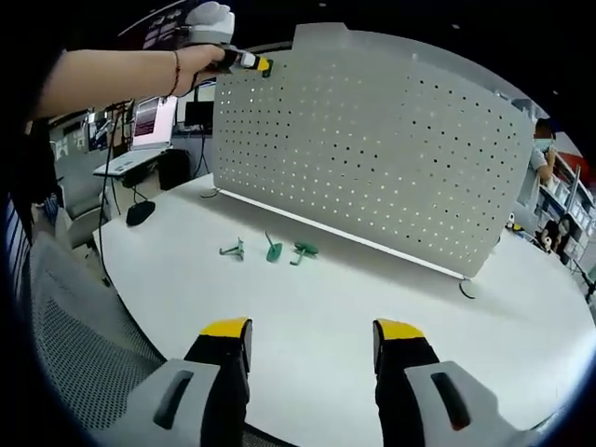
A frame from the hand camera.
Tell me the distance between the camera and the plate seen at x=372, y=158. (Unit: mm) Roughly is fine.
318 mm
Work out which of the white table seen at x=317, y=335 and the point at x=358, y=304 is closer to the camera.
The white table seen at x=317, y=335
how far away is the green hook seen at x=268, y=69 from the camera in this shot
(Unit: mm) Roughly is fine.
288 mm
